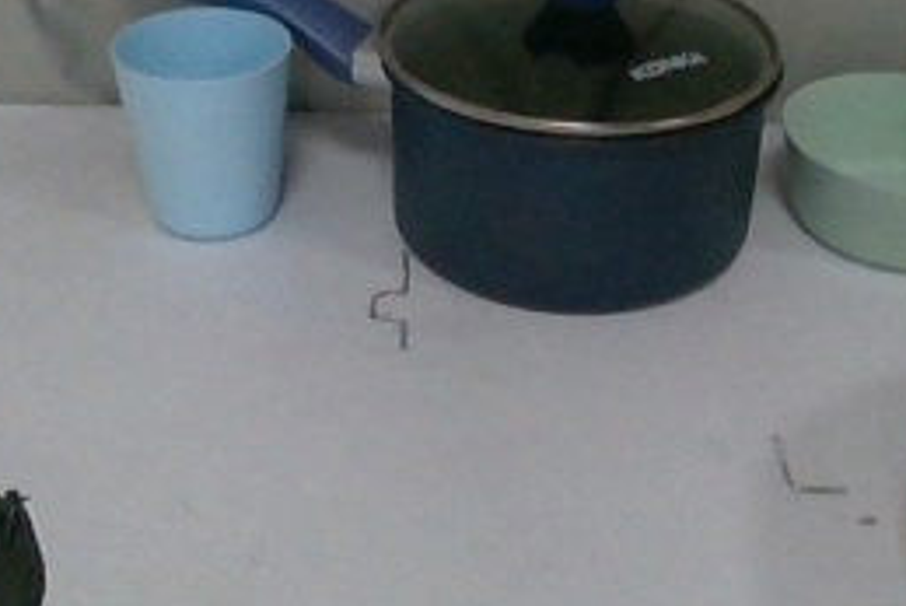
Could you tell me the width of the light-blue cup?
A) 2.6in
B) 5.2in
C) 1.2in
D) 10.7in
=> A) 2.6in
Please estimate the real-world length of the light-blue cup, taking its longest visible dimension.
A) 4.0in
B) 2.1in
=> A) 4.0in
